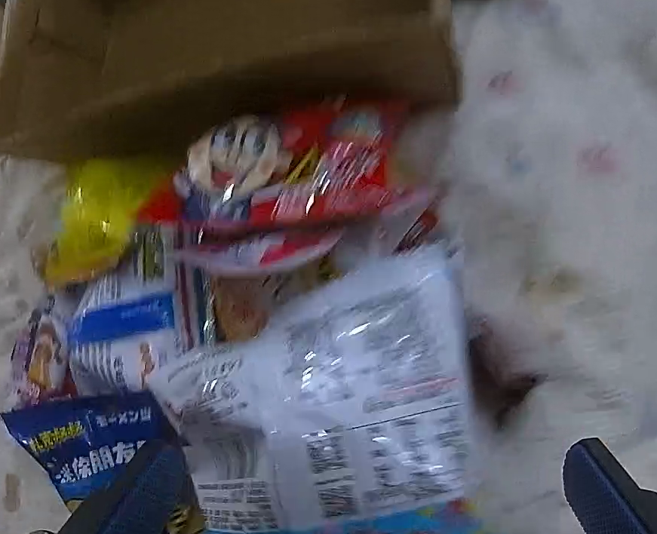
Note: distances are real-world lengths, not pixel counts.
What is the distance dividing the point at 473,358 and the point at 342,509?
8.1 cm

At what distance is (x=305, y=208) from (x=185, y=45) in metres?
0.215

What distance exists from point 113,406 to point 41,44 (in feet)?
0.907

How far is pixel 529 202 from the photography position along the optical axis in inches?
7.42

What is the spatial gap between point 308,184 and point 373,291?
0.176 feet

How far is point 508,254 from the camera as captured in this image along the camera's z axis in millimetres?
186

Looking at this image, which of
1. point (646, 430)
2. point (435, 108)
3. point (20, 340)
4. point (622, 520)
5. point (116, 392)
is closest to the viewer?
point (622, 520)

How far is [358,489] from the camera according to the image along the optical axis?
0.396 ft

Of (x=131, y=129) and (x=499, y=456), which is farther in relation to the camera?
(x=131, y=129)

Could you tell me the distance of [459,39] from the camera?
24.3 centimetres

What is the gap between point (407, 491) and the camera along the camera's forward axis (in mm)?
119

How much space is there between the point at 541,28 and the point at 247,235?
0.203 metres

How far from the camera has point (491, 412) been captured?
0.165 m

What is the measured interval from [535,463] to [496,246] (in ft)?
0.300

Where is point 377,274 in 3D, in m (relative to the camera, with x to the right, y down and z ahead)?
(0.017, 0.002, 0.158)

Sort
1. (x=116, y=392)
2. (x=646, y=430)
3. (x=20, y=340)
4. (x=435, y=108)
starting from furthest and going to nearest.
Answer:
(x=20, y=340), (x=435, y=108), (x=116, y=392), (x=646, y=430)

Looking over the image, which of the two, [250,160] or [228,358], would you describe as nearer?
[228,358]

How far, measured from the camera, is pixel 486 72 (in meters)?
0.230

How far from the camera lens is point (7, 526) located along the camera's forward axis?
9.50 inches

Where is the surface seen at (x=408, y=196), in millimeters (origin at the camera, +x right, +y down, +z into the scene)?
(33, -30, 191)

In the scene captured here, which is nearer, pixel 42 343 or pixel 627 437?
pixel 627 437

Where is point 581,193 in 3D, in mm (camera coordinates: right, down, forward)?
(109, -34, 180)

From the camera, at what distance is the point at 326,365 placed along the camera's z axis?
136 mm
